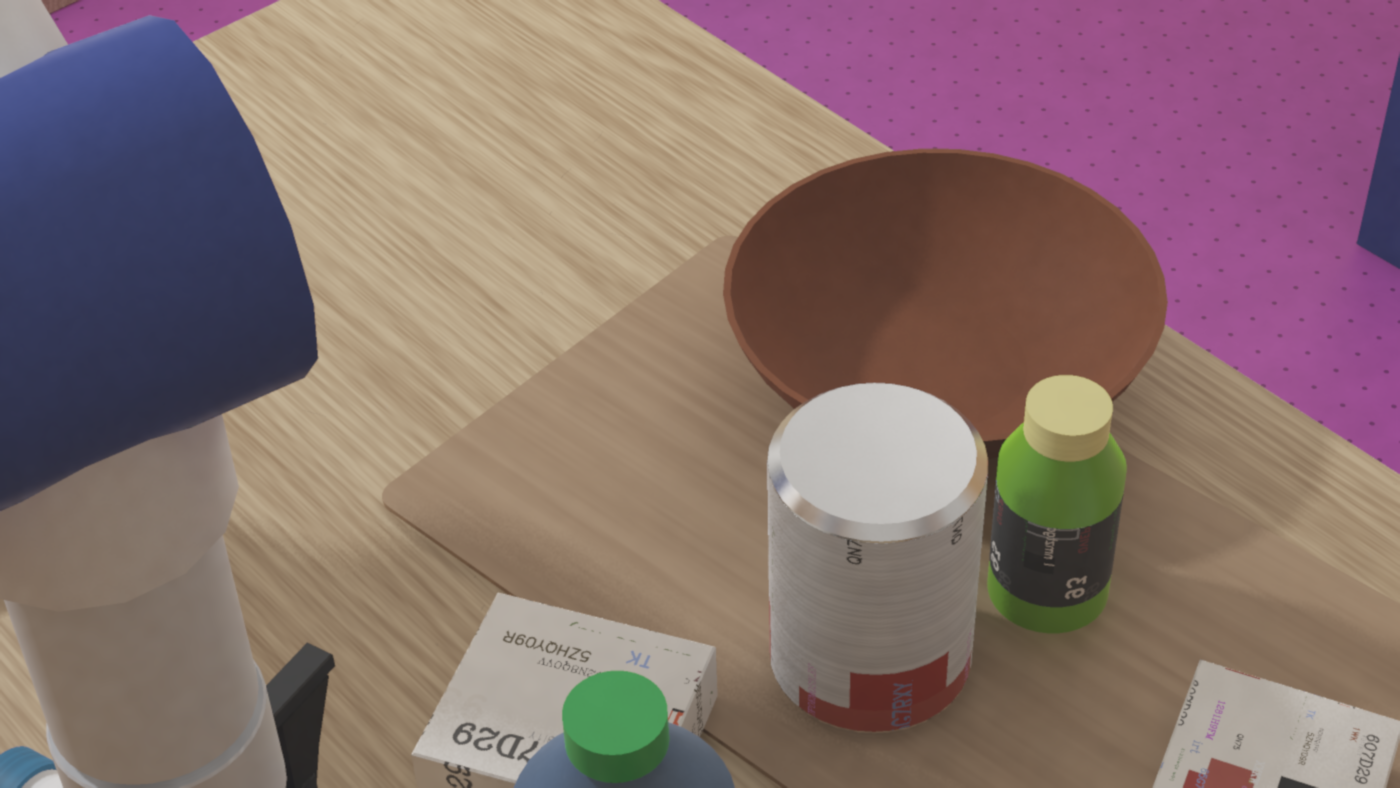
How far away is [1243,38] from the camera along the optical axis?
2.697 m

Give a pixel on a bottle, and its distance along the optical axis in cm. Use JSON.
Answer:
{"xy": [1057, 509], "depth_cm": 80.4}

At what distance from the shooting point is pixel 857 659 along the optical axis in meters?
0.787

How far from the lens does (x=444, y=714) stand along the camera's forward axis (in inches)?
31.29

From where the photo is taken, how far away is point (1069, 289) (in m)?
0.962

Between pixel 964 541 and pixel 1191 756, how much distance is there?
0.355 ft

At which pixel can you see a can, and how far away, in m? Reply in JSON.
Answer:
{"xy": [874, 555], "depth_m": 0.749}

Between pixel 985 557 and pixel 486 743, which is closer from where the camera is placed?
pixel 486 743

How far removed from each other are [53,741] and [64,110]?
7.43 inches

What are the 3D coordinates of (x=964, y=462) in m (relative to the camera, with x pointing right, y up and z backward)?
(0.088, -0.023, -0.763)

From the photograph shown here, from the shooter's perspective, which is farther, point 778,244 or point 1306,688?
point 778,244

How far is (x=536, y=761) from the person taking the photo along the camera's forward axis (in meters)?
0.680

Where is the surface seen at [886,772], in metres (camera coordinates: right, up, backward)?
(0.066, -0.134, -0.808)

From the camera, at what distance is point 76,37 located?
276.6 cm

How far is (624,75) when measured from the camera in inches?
43.78

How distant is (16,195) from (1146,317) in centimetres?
56.0

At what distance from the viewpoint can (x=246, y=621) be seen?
87.0 cm

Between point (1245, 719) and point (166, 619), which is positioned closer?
point (166, 619)

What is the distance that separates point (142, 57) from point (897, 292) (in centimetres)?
54.3
